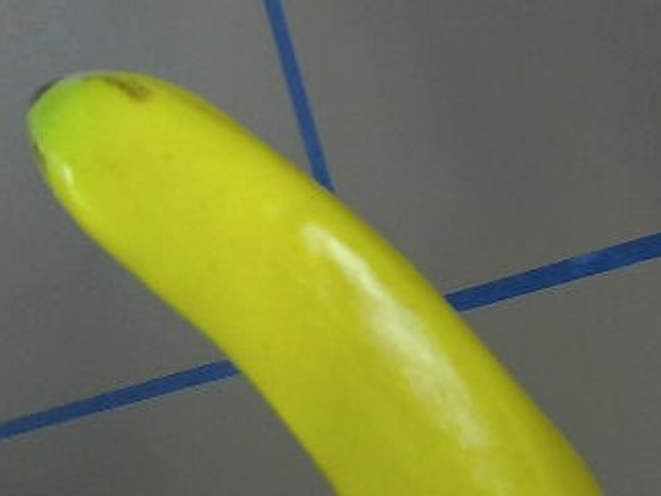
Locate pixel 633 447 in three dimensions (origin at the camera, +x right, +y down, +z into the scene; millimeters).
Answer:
(132, 88, 404)

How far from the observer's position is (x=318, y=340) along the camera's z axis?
0.116 m

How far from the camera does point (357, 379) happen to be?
0.371 feet

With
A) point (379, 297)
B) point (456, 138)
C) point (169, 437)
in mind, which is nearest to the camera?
point (379, 297)

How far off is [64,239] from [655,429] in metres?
0.380

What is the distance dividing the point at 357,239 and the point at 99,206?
1.41 inches

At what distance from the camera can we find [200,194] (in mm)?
125

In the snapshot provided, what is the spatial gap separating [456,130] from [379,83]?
0.050 m

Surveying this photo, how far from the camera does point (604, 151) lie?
40.4 cm

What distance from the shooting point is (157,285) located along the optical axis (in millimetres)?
130

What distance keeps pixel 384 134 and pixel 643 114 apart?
5.23 inches

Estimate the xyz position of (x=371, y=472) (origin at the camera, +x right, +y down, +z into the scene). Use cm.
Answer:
(0.5, 2.6, 11.3)

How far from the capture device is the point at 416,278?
0.392ft

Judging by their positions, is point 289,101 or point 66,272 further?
point 66,272

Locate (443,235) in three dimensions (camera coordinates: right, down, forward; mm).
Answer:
(54, -6, 454)

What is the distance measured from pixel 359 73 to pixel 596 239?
0.492 feet

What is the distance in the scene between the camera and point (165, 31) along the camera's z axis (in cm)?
55.5

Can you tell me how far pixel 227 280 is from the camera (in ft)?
0.400

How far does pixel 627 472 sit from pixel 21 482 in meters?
0.410

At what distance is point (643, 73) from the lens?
1.287ft

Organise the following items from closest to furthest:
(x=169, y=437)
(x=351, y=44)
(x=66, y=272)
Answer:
1. (x=351, y=44)
2. (x=169, y=437)
3. (x=66, y=272)

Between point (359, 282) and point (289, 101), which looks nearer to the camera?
point (359, 282)

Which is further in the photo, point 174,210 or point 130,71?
point 130,71
